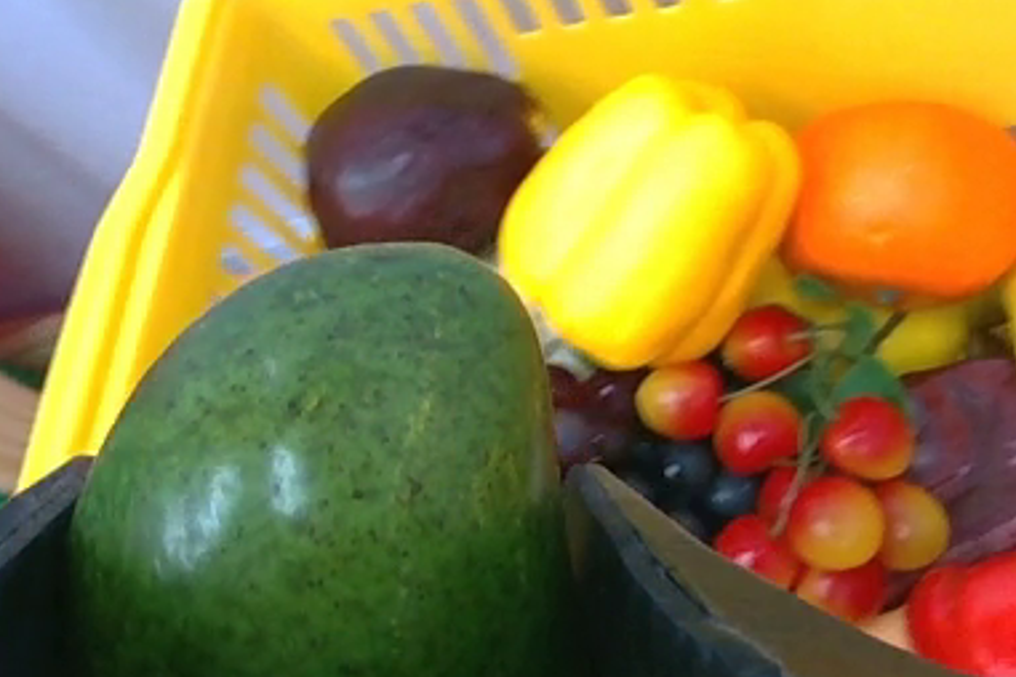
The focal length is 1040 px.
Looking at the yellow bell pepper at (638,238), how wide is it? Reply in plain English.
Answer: The yellow bell pepper at (638,238) has a width of 7 centimetres.
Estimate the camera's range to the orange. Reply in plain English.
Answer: The orange is at a depth of 30 centimetres.
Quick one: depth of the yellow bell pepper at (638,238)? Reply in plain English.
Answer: From where the picture was taken, the yellow bell pepper at (638,238) is about 29 centimetres away.
